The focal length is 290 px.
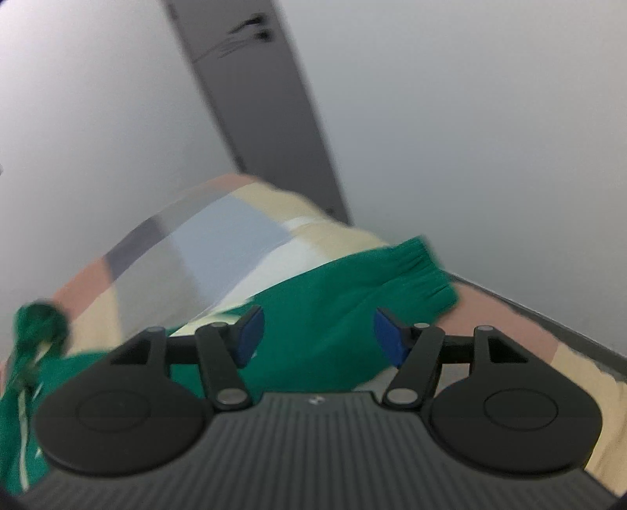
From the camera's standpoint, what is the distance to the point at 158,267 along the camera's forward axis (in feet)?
1.619

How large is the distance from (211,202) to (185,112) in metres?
1.199

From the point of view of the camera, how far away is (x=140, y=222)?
4.881 feet

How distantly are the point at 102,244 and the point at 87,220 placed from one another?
0.564 feet

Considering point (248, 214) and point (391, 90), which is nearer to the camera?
point (248, 214)

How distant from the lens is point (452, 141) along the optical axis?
631 millimetres

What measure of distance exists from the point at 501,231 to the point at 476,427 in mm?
787

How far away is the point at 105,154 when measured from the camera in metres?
1.233

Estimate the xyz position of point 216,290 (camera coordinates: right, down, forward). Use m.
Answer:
(-0.146, 0.074, 0.404)

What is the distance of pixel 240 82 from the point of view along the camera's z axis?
3.721 ft

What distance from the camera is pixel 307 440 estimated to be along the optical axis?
44mm

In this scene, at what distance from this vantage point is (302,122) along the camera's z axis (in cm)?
102.3

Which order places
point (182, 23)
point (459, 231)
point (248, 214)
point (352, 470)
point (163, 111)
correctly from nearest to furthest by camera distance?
point (352, 470)
point (248, 214)
point (459, 231)
point (182, 23)
point (163, 111)

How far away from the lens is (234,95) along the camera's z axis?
1.244m

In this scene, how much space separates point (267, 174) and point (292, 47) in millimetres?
812

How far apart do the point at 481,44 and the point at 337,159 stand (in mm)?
668

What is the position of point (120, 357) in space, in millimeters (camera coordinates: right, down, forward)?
(-58, 35, 67)

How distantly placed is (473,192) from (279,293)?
1.947ft

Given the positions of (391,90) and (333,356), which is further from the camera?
(391,90)

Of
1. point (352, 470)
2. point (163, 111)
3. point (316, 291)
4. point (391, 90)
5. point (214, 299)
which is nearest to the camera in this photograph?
point (352, 470)

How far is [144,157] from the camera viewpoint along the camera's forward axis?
1.396m

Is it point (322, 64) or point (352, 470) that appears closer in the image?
point (352, 470)

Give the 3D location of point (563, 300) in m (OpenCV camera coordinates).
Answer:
(0.705, 0.173, 0.601)
